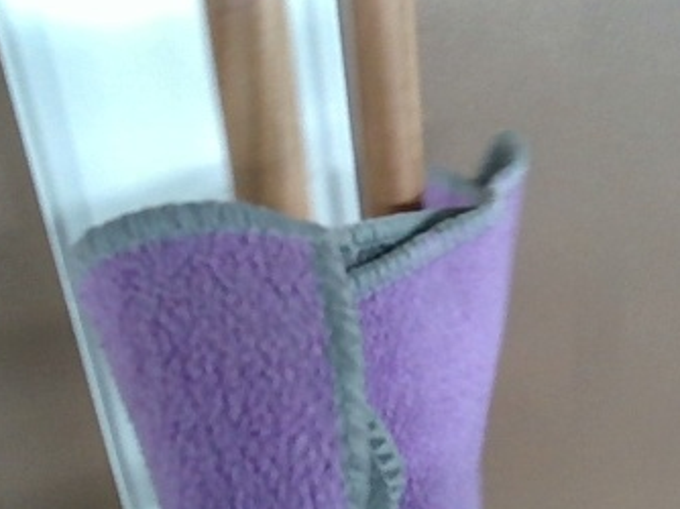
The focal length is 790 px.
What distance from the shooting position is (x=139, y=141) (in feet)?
0.856

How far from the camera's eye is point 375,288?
0.163 meters

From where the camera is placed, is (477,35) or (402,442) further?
(477,35)

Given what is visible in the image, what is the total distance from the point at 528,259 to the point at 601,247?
0.040 m

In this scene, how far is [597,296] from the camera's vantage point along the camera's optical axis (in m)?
0.364

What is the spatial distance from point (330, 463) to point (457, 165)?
0.735 ft

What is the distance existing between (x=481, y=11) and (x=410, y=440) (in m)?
0.191

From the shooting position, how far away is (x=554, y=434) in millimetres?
375

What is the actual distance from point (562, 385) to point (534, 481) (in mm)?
51

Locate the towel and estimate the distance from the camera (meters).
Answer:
(304, 436), 0.108 meters

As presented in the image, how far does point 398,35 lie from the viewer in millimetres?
183

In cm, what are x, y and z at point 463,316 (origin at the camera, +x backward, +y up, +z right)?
(-18.3, -1.5, 2.9)

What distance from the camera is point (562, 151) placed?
337mm

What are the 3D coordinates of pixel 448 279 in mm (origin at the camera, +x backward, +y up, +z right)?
(-178, -6, 25)

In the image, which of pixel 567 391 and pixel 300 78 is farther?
pixel 567 391

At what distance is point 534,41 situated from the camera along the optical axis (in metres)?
0.318

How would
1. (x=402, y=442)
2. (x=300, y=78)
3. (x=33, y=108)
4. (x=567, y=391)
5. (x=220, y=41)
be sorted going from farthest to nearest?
(x=567, y=391)
(x=300, y=78)
(x=33, y=108)
(x=402, y=442)
(x=220, y=41)

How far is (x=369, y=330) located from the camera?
162mm
